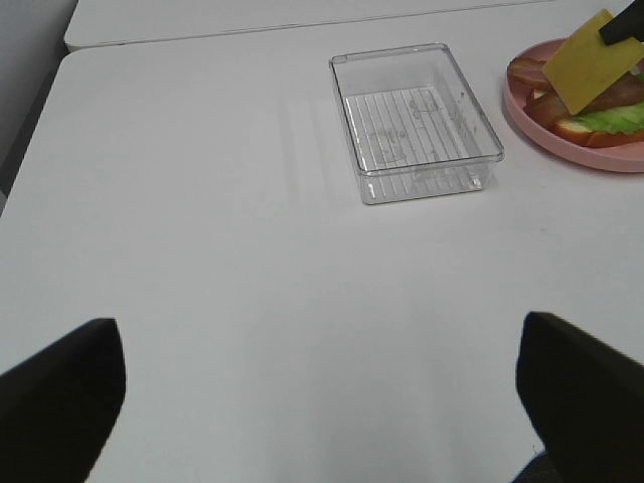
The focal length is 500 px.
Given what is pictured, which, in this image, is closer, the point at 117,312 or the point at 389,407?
the point at 389,407

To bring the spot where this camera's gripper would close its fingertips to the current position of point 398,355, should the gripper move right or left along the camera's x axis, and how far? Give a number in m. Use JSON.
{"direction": "right", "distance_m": 0.059}

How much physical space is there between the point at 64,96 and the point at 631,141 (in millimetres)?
630

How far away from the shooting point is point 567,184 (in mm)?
482

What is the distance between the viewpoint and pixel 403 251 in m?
0.44

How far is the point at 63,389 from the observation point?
95 mm

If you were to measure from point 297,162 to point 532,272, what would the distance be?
0.25 metres

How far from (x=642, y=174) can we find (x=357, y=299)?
311 millimetres

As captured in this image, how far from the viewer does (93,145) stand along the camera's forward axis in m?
0.55

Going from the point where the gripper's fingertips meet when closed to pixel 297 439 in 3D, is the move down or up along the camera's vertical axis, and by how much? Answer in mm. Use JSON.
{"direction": "down", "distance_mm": 117}

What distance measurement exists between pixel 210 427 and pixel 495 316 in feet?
0.75

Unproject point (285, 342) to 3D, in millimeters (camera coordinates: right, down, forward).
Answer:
(-27, 96, 386)

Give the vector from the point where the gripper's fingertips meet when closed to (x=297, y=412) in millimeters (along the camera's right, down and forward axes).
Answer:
(-16, 104, 231)

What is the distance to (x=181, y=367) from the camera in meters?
0.38

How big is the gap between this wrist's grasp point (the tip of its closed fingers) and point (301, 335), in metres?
0.28

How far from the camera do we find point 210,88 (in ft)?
1.98

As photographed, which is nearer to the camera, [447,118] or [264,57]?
[447,118]

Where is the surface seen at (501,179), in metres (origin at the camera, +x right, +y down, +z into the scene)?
(0.178, -0.039, 0.489)

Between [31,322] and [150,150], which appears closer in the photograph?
[31,322]

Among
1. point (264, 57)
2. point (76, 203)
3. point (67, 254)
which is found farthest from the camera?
point (264, 57)

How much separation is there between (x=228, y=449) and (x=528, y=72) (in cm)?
47.3

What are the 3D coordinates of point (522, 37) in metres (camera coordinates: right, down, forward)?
(0.262, -0.235, 0.648)

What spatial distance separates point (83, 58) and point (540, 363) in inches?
27.47

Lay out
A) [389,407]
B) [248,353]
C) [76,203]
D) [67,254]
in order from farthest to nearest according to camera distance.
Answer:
[76,203] > [67,254] > [248,353] > [389,407]

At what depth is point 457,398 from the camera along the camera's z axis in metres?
0.35

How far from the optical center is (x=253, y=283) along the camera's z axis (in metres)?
0.42

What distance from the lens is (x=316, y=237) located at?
17.76 inches
